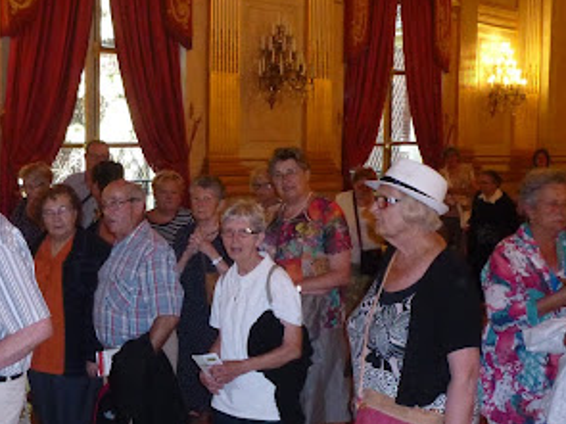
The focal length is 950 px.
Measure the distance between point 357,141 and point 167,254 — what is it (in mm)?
9123

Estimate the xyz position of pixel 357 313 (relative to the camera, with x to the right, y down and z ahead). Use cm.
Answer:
(23, 32, 302)

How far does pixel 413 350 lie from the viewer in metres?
2.79

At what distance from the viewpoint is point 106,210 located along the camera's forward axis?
12.7 ft

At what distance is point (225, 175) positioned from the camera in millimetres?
10799

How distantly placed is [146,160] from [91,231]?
586 cm

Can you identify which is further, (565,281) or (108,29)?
(108,29)

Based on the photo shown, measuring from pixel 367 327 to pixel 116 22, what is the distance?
7270 mm

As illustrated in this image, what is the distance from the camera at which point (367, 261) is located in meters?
6.47

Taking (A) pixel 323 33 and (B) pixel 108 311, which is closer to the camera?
(B) pixel 108 311

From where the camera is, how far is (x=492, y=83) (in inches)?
605

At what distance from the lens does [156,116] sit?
999 cm

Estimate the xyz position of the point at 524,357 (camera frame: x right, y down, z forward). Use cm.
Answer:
(89, 54, 369)

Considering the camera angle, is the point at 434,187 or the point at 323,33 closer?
the point at 434,187

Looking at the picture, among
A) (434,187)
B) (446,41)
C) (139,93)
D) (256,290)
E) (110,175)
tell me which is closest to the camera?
(434,187)

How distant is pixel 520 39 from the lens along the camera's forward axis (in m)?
16.0

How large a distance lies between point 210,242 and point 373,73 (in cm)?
866

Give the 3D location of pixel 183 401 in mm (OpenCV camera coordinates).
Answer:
(-404, 771, 3838)

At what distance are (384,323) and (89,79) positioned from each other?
751 centimetres

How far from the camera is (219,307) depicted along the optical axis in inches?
146

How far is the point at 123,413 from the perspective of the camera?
3.68 meters

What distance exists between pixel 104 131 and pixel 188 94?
1.10 meters

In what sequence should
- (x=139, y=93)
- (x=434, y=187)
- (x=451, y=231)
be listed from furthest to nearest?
1. (x=139, y=93)
2. (x=451, y=231)
3. (x=434, y=187)
